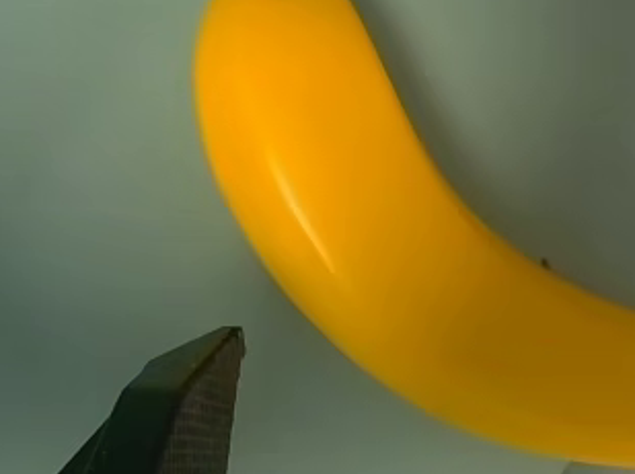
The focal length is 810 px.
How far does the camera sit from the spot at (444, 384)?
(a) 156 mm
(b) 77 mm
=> (a)
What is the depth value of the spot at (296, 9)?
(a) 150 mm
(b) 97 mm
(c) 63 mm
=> (a)
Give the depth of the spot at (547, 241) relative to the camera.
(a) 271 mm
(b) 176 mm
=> (b)
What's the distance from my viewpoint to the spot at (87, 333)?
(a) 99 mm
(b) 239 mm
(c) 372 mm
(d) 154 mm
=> (d)
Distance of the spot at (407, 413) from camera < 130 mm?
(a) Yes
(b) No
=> (b)
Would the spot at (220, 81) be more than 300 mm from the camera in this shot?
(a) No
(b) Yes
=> (a)
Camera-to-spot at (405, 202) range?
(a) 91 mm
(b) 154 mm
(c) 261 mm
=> (b)
